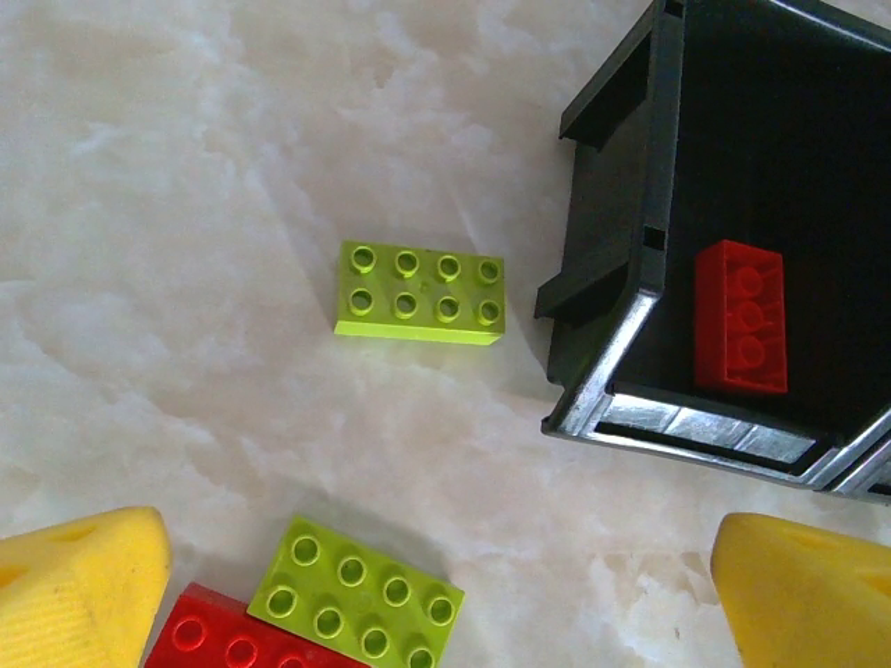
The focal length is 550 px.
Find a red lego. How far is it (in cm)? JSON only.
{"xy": [742, 317], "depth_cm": 23.6}
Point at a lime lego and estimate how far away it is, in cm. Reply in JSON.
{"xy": [355, 599], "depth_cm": 17.4}
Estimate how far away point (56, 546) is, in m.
0.075
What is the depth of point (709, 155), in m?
0.280
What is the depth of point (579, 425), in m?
0.190
